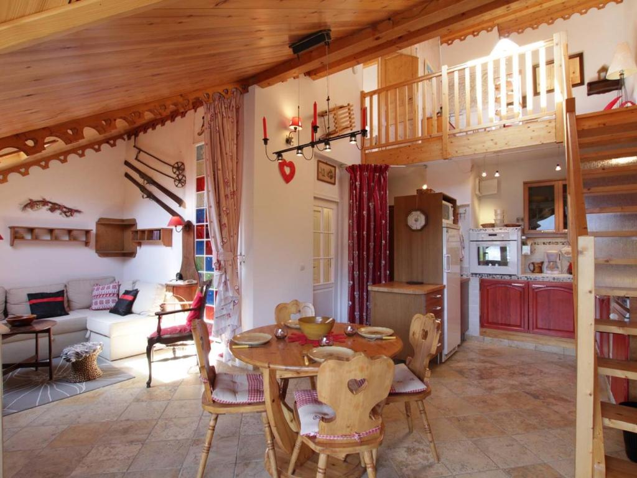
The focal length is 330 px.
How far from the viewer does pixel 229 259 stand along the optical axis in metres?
3.58

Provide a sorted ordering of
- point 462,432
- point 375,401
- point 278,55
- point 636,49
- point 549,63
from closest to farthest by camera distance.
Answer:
point 375,401
point 462,432
point 278,55
point 636,49
point 549,63

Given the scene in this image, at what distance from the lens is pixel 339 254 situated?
518cm

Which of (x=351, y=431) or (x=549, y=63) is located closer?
(x=351, y=431)

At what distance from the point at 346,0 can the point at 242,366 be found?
358 centimetres

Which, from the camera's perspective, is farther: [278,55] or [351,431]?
[278,55]

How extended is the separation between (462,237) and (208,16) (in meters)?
4.51

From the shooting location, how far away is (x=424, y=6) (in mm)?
2758

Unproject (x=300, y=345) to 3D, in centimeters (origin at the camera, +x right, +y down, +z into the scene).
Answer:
(-12, 68, 210)

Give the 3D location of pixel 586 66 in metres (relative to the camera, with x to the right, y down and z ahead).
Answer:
(4.31, -2.77, 5.30)

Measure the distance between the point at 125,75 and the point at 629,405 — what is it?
169 inches

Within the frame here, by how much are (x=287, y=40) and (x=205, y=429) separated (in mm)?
3332

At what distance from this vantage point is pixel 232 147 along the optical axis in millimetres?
3643

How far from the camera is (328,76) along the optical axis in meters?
4.57

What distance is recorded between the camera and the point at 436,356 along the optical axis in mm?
3969

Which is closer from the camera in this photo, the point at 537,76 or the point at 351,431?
the point at 351,431

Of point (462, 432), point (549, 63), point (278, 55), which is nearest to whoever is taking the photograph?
point (462, 432)

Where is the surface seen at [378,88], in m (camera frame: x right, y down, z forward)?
(0.96, -2.41, 5.29)

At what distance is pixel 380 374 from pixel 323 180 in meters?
3.62

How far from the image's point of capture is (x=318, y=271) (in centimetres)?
483

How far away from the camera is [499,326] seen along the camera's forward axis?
4906 millimetres

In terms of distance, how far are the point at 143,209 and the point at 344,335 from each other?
14.5 feet

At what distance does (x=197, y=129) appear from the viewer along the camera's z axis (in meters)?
4.56
